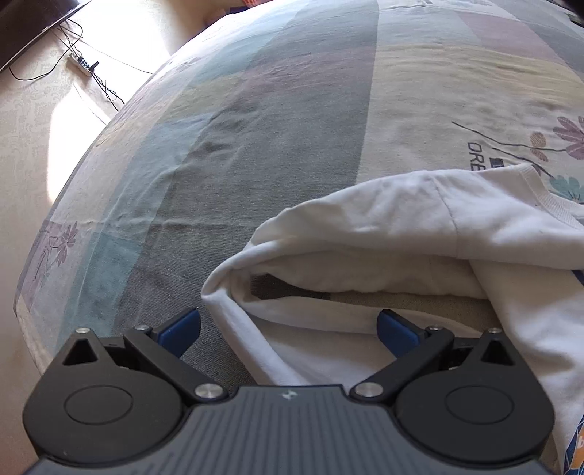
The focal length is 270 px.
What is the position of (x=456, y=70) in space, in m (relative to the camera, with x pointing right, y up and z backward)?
(0.209, 0.218, -0.236)

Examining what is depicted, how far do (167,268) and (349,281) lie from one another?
18.6 cm

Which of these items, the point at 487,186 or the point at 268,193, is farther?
the point at 268,193

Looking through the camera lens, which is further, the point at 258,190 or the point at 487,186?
the point at 258,190

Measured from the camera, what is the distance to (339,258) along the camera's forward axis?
0.159m

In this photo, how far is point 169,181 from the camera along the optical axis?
0.329 m

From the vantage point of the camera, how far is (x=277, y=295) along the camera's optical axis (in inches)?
7.28

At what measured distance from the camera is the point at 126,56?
1.172m

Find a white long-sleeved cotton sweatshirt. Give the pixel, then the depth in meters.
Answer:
(419, 218), 0.133 meters

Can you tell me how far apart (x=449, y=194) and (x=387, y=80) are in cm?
21.2

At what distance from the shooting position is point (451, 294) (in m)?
0.143

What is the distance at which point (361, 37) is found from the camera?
346 millimetres

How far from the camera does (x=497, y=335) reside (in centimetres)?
7.3

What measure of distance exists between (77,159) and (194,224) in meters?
1.367

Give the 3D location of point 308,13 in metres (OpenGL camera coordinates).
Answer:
(0.055, 0.625, -0.530)

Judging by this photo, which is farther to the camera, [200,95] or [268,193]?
[200,95]

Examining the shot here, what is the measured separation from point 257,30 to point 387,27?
1.329 feet

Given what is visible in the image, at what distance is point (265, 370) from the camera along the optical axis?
147 mm
